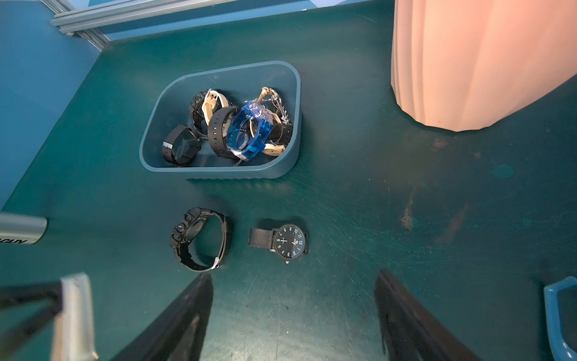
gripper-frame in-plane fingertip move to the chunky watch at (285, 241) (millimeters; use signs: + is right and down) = (-4, 96)
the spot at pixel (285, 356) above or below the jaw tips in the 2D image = below
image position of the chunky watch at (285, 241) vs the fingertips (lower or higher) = higher
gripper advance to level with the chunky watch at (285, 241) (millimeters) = 128
